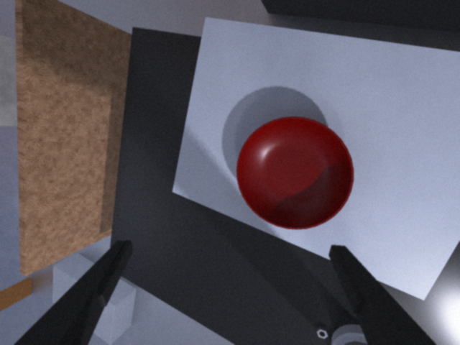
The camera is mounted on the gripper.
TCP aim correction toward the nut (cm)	right: 16.3; down: 36.4
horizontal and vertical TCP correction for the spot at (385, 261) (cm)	right: 23.9; down: 20.1
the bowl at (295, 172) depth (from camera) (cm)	39.9
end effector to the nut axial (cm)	15.0
